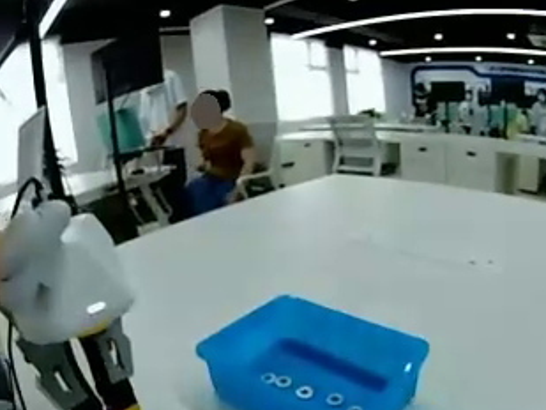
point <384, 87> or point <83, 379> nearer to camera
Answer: Point <83, 379>
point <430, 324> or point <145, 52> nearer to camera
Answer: Point <430, 324>
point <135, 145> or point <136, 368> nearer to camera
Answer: Point <136, 368>
